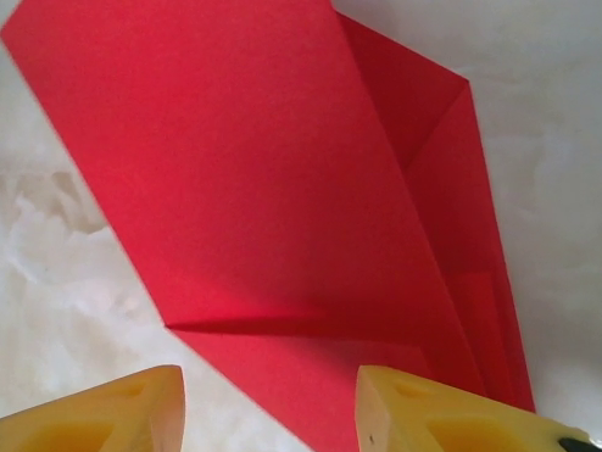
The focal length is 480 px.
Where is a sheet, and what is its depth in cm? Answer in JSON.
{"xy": [244, 154], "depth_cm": 9.9}
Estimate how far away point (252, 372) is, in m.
0.122
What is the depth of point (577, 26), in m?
0.094
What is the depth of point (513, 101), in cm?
10.0
